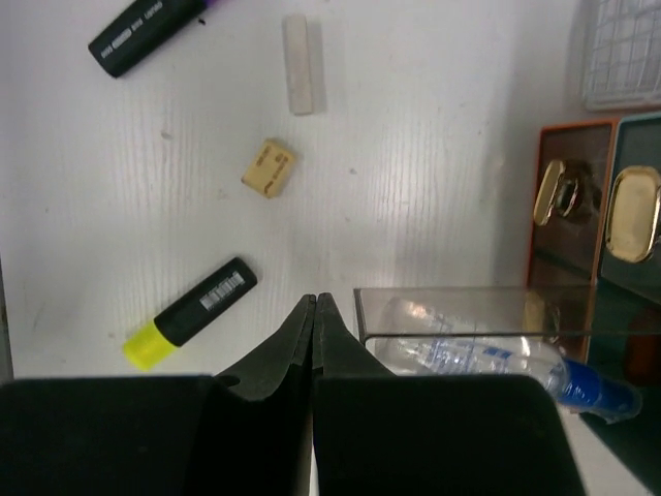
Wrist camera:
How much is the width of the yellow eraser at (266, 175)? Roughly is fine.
2 centimeters
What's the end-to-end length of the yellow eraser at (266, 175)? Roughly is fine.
3 centimeters
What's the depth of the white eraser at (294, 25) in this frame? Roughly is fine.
24 centimeters
